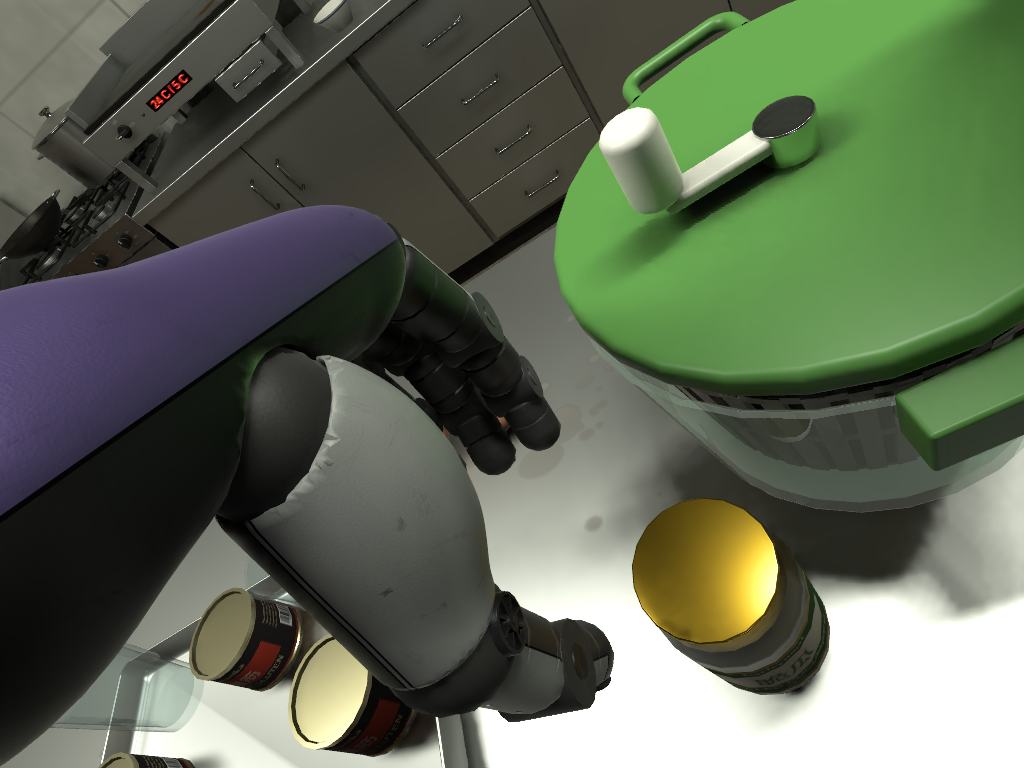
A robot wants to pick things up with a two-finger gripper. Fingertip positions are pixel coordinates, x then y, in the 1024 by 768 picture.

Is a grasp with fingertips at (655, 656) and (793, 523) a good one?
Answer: Yes

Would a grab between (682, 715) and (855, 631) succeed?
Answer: No

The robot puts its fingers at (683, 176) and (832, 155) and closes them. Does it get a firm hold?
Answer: No

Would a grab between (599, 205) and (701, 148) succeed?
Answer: Yes

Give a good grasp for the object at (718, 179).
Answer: [[712, 141], [782, 203]]

